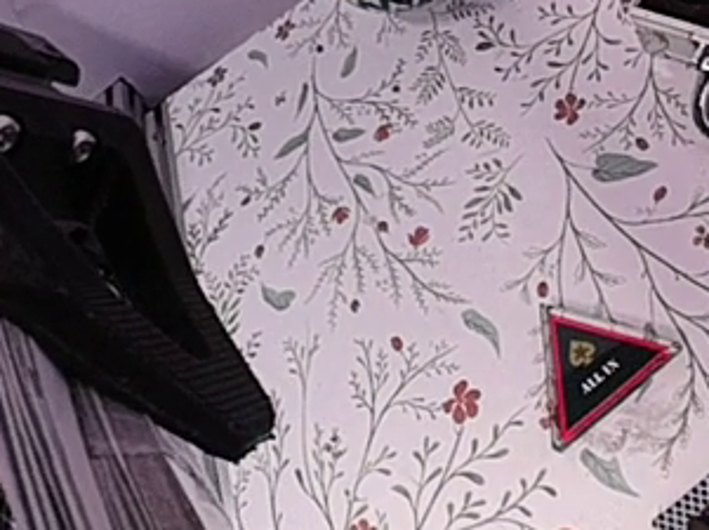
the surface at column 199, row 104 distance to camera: 58.6 cm
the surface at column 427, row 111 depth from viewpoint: 46.1 cm
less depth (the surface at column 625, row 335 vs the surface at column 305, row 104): The surface at column 625, row 335
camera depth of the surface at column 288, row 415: 41.3 cm
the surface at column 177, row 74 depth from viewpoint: 68.4 cm
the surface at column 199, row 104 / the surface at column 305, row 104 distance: 10.7 cm
